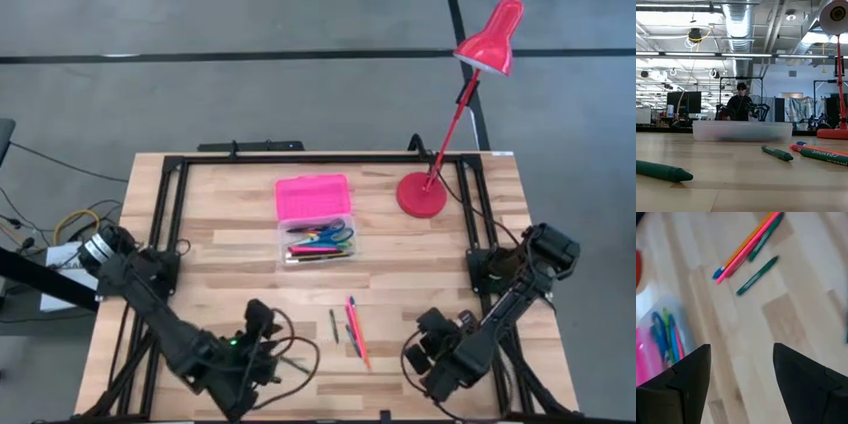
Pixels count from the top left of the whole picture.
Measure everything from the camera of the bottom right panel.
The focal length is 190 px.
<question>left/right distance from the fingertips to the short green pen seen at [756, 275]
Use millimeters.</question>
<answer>Right: 39 millimeters</answer>
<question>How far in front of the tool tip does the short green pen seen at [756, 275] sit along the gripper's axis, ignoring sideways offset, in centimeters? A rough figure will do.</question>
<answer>21 centimeters</answer>
